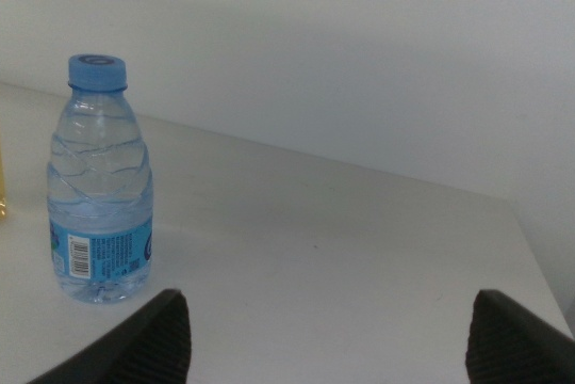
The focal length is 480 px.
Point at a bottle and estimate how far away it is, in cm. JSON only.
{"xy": [100, 190], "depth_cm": 30.6}
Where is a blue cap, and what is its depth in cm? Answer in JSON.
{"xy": [96, 69], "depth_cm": 28.2}
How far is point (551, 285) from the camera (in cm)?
70.2
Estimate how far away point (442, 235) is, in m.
0.532
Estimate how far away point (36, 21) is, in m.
0.631
